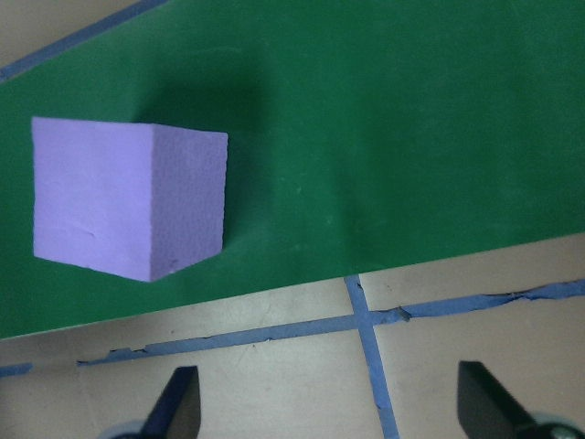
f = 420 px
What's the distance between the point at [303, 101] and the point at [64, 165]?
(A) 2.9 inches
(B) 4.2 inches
B
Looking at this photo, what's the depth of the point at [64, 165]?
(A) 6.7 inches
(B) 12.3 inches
A
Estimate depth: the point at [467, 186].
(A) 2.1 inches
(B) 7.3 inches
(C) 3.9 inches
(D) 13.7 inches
B
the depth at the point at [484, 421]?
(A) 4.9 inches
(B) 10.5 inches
A
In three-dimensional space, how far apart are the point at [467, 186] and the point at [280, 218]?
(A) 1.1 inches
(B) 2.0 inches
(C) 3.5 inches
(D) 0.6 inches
C
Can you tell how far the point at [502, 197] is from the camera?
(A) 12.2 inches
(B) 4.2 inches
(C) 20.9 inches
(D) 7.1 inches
D
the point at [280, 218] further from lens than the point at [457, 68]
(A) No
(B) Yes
B
